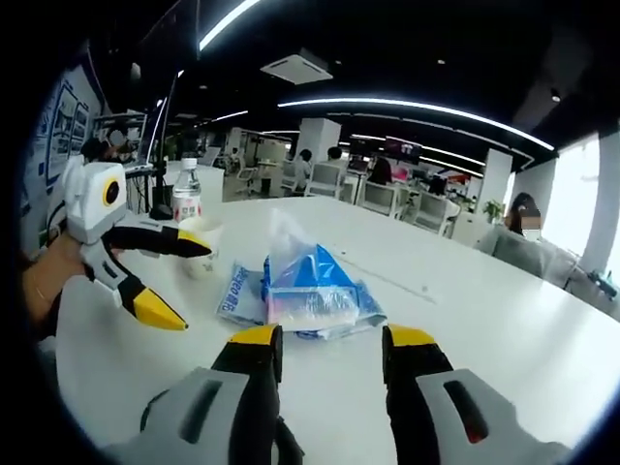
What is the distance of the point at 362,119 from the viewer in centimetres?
486.0

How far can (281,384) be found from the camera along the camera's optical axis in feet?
0.52

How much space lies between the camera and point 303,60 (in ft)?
7.47

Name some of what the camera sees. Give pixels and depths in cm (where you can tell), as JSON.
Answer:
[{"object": "water bottle", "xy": [186, 193]}, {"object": "black cable", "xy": [287, 445]}, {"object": "table", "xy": [466, 309], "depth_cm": 31.7}, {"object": "paper cup", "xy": [202, 266], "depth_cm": 27.0}, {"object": "flat packet", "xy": [241, 292], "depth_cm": 25.4}, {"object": "tissue pack", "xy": [308, 289], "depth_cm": 21.0}]

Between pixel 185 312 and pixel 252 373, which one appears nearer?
pixel 252 373

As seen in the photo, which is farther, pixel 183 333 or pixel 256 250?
pixel 256 250

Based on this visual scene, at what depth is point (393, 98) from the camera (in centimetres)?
336.4

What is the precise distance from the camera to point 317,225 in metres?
0.65

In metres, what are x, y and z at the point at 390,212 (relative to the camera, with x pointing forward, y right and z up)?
(2.621, 0.840, 0.311)

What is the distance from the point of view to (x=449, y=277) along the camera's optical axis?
1.457 ft

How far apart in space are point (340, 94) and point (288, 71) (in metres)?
1.46

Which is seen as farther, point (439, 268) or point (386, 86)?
point (386, 86)

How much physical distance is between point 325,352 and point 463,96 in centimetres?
438.9

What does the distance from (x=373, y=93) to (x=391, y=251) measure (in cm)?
430.7

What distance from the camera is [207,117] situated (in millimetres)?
3977

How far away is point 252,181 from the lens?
3939mm

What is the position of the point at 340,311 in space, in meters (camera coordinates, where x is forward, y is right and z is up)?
(0.216, 0.014, -0.084)
